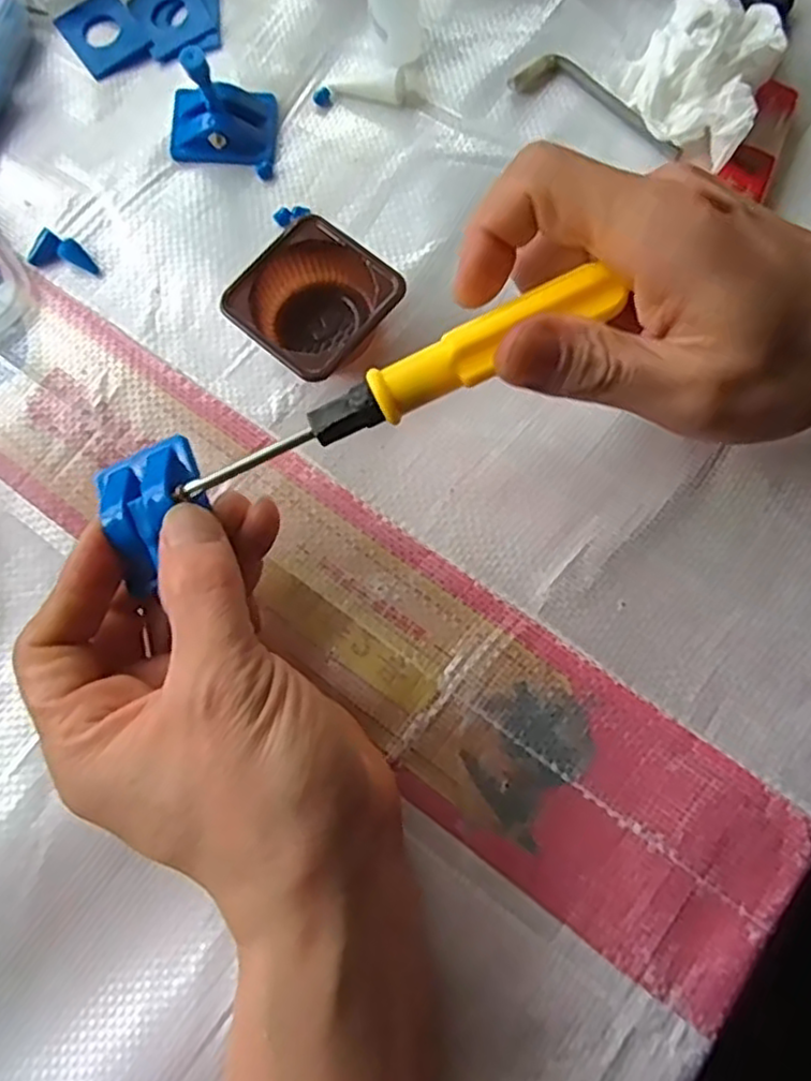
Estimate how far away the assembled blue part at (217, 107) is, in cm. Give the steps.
Edges: (197, 47), (197, 165)
Actual span ≈ 5.0 cm
Apparent span = 165 - 47 = 118 px
Focal length ≈ 740 px
Depth = focal length * actual span / apparent span = 740 * 5.0 / 118 = 31.4 cm
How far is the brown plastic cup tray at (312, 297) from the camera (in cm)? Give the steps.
Edges: (356, 241), (266, 351)
Actual span ≈ 5.6 cm
Apparent span = sqrt((356 - 266)^2 + (351 - 241)^2) = 142 px
Depth = focal length * actual span / apparent span = 740 * 5.6 / 142 = 29.2 cm
